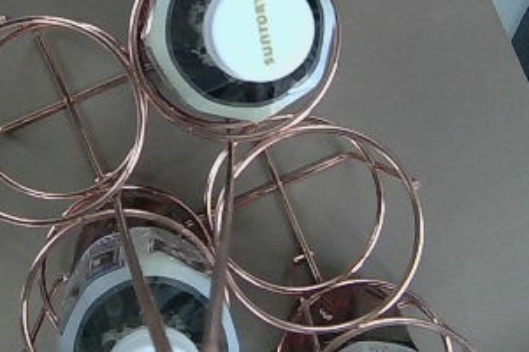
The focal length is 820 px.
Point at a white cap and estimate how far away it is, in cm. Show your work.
Position in the image: (257, 20)
Opposite edges: (202, 29), (313, 29)
Apparent span = 313 - 202 = 111 px
Real span: about 3.6 cm
Distance from the camera = focal length * real span / apparent span = 820 * 3.6 / 111 = 26.6 cm
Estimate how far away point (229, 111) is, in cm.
30.1
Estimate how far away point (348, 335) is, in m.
0.393
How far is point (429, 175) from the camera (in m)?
0.450
